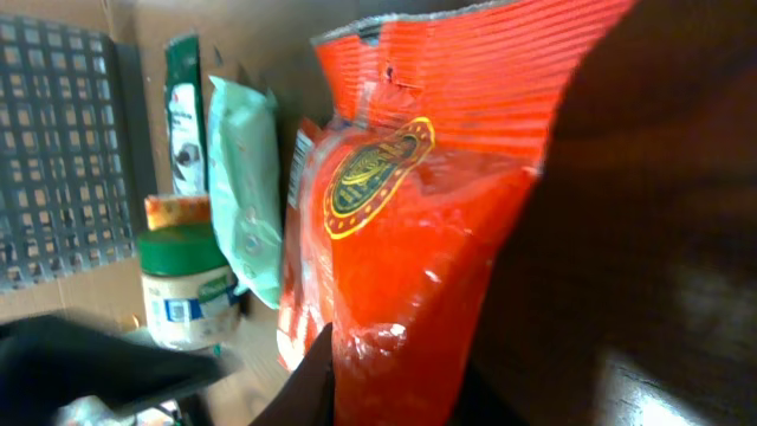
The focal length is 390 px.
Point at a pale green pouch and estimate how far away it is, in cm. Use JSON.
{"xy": [243, 149], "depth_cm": 20.2}
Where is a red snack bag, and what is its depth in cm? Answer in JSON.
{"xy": [447, 81], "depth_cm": 10.2}
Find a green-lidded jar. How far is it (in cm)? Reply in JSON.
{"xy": [187, 285], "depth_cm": 26.8}
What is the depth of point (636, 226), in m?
0.077
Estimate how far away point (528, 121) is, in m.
0.088
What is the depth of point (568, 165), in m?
0.087
